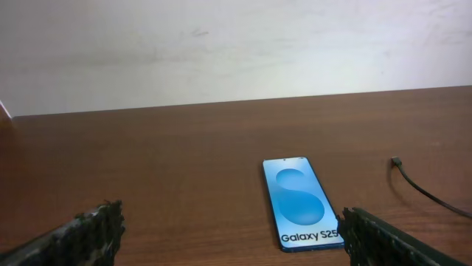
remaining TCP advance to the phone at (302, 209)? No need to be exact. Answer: 6 inches
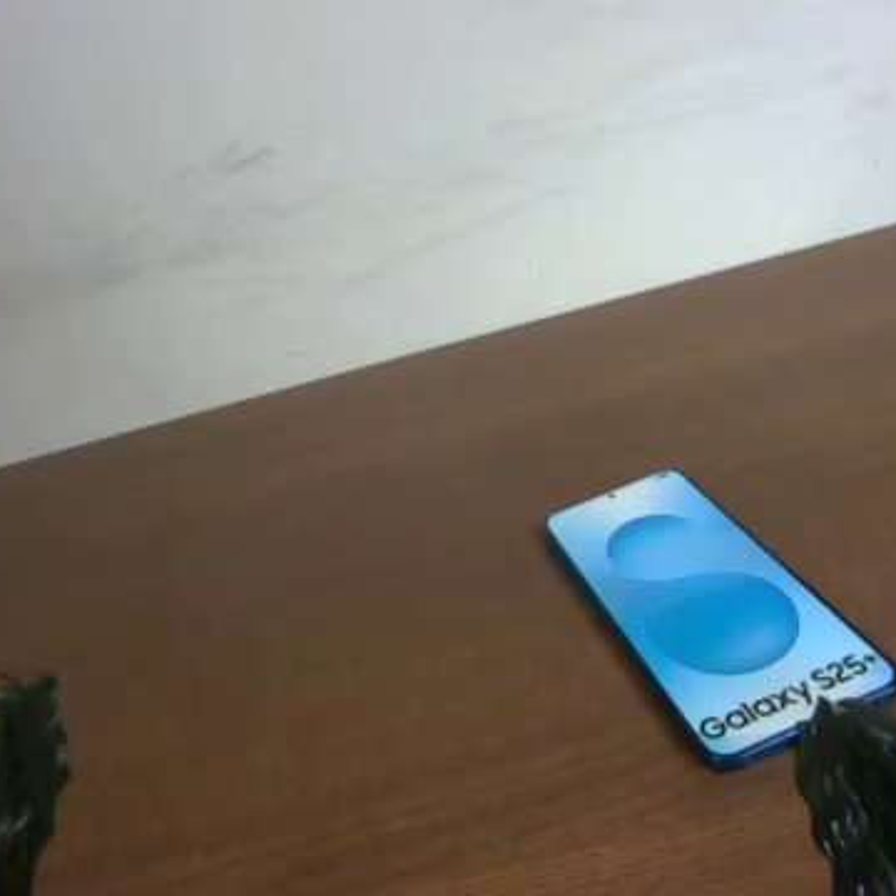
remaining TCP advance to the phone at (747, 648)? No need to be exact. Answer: 7 inches
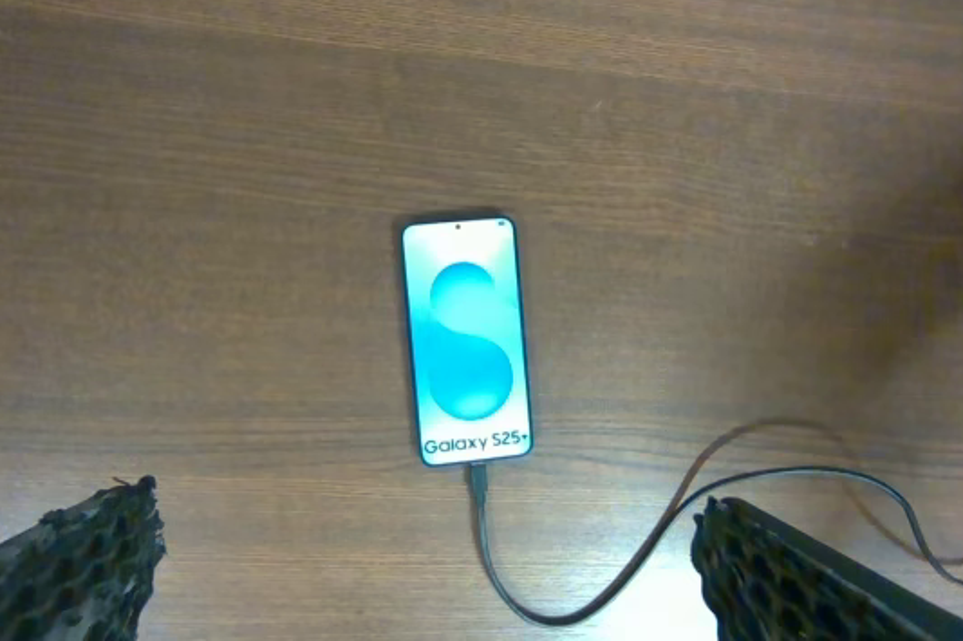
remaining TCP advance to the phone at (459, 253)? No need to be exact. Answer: 11 inches
